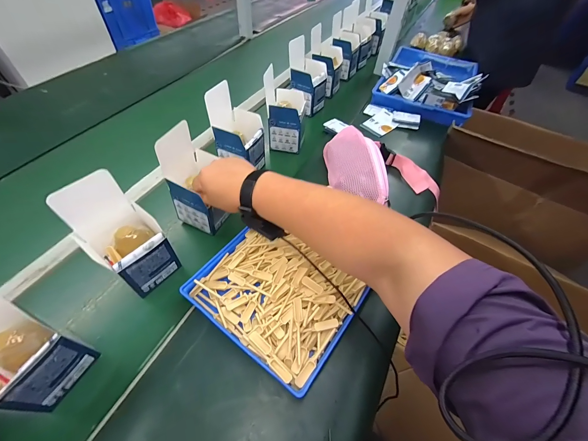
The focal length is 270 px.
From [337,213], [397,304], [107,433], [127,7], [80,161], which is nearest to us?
[397,304]

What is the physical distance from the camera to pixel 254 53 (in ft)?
3.72

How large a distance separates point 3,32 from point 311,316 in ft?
7.45

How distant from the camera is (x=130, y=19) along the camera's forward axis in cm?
195.2

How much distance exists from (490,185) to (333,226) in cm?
78.8

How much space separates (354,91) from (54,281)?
990 mm

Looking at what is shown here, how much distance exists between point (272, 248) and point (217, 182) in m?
0.15

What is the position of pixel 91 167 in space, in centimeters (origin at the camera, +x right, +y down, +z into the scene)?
(-56.6, -14.9, 74.4)

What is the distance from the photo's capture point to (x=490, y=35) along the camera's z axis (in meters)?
1.09

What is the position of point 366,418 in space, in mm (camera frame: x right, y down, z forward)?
(102, 278, 375)

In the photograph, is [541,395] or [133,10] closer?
[541,395]

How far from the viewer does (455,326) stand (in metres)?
0.21

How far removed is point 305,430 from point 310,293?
17.2 cm

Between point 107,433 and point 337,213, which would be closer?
point 337,213

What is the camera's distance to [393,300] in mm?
282

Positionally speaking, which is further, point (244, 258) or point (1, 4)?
point (1, 4)

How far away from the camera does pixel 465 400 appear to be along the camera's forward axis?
0.20 m

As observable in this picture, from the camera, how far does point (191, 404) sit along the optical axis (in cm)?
35.3

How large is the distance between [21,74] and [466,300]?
2424 mm

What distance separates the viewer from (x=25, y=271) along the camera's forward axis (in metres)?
0.46

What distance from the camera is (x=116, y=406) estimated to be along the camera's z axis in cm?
35.2

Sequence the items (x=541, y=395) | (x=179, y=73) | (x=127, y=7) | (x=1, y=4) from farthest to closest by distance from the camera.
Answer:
(x=127, y=7) → (x=1, y=4) → (x=179, y=73) → (x=541, y=395)

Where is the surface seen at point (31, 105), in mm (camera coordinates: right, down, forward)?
(-700, -307, 710)
